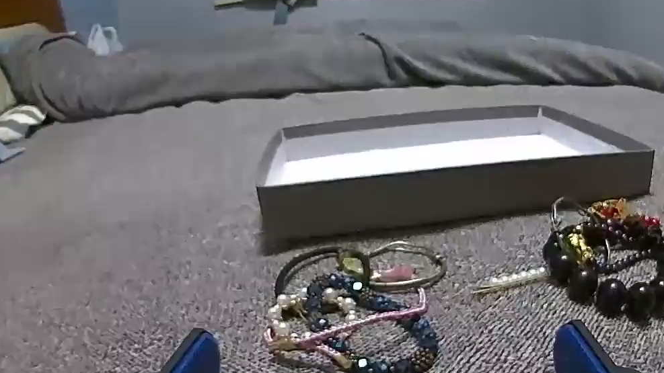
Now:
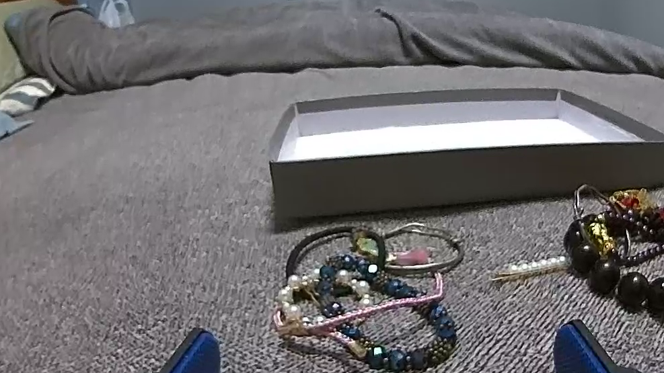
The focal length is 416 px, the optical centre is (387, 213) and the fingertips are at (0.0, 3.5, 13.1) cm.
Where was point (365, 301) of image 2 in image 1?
[351, 316]
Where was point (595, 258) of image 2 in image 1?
[573, 267]
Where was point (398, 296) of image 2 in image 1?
[382, 310]
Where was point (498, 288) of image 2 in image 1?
[480, 300]
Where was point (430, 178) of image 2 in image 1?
[412, 197]
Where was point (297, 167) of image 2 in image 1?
[285, 191]
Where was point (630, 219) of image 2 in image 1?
[609, 228]
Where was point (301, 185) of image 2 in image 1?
[288, 208]
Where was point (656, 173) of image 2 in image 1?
[637, 182]
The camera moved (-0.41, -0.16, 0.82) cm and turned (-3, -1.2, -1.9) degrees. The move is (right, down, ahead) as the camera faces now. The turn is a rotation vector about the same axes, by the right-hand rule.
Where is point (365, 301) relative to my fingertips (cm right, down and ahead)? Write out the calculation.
Same point in image 1: (351, 316)
Lens distortion: small
Corrected for the turn = (351, 316) rotated by (3, 1.2, 1.9) degrees = (357, 292)
Shift in y = 292 − 301 = -9 px, too small to triangulate
Estimated depth ≈ 16.8 cm
Right of the camera = (x − centre x) × depth / focal length = (365 − 387) × 16.8 / 416 = -0.9 cm
Down from the camera = (y − centre y) × depth / focal length = (301 − 213) × 16.8 / 416 = 3.6 cm
From the fingertips = (right, down, depth) − fingertips = (-0.9, 3.6, 16.8) − (0.0, 3.5, 13.1) = (-0.9, 0.1, 3.7) cm
Between the fingers? no
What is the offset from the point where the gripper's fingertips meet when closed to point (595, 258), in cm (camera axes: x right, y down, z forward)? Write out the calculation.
Same point in image 1: (573, 267)
Lens distortion: too large to triangulate
Estimated depth ≈ 17.2 cm
Right of the camera ≈ 9.5 cm
Down from the camera ≈ 2.0 cm
From the fingertips = (right, down, depth) − fingertips = (9.5, 2.0, 17.2) − (0.0, 3.5, 13.1) = (9.5, -1.5, 4.1) cm
Between the fingers? no
